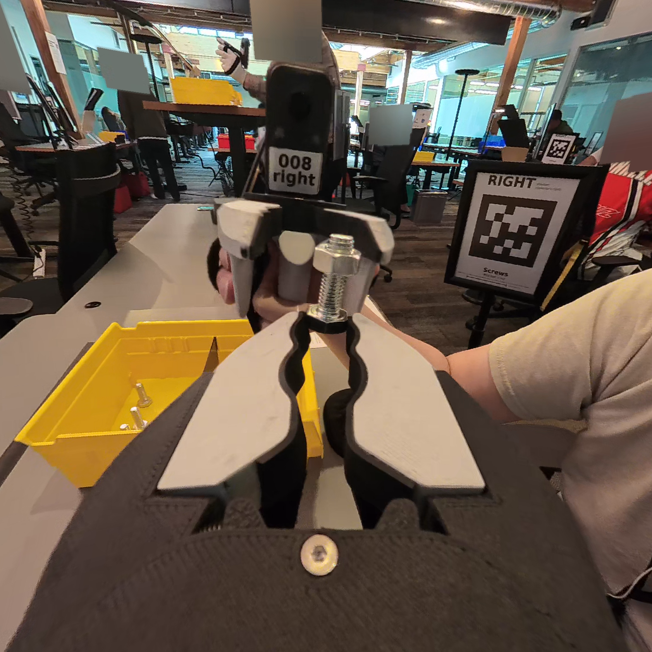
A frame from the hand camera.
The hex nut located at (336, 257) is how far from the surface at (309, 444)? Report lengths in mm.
291 millimetres
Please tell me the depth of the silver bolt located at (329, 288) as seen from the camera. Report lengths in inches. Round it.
5 inches
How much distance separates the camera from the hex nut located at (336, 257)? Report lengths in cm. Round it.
11 centimetres
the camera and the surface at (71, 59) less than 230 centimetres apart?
No
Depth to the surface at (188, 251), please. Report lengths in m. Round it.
1.12 metres
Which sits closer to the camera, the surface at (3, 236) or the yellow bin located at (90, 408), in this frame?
The yellow bin located at (90, 408)
